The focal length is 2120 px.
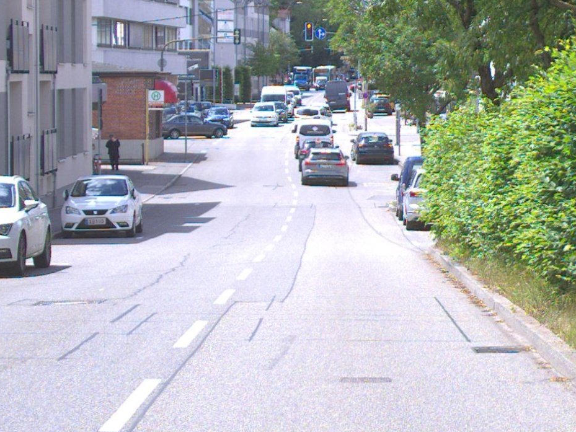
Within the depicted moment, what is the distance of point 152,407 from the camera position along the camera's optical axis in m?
13.8

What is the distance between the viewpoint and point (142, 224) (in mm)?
48808

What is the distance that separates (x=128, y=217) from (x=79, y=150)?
57.3 ft

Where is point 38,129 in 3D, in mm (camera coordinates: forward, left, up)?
(57026, 6645, 2301)

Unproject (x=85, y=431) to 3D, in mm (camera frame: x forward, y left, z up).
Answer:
(12610, 1194, -1262)

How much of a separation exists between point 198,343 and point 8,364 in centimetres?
255

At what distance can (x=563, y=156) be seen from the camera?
63.0 ft

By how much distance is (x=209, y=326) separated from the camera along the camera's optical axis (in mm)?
20366

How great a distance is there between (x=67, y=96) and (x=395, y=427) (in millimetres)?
50613

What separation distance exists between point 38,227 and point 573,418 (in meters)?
18.6

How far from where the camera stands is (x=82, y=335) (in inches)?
762

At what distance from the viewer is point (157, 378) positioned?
15.7 meters

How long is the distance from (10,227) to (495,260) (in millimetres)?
6968

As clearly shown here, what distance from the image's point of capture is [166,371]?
642 inches

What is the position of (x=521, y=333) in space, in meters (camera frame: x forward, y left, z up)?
(19.76, -2.17, -1.09)

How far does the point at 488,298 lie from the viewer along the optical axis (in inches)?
999

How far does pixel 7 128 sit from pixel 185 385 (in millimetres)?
37968

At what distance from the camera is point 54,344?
60.9ft
